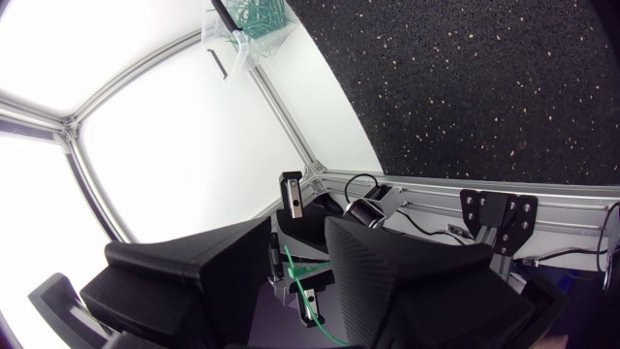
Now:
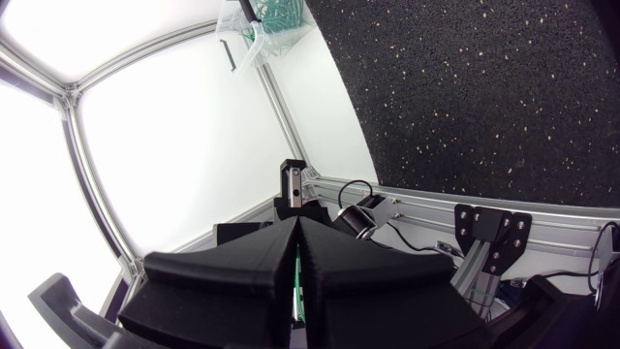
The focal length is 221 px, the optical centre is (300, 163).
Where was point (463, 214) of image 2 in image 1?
[469, 199]
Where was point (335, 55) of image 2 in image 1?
[323, 51]
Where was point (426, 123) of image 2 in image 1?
[423, 111]
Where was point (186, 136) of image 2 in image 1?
[189, 148]
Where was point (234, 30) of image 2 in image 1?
[221, 36]
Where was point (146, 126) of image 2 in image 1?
[149, 144]
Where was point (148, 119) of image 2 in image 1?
[150, 137]
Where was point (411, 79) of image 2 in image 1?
[402, 68]
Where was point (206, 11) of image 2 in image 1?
[190, 21]
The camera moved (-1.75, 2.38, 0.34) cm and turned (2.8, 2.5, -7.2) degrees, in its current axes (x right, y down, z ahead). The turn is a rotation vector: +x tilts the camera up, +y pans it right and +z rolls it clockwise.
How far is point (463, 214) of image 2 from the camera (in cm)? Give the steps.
Same point in image 1: (469, 199)
Lens distortion: too large to triangulate
Depth: about 30.4 cm
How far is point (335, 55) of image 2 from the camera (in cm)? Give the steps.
Same point in image 1: (323, 51)
Lens distortion: too large to triangulate
Depth: about 45.1 cm
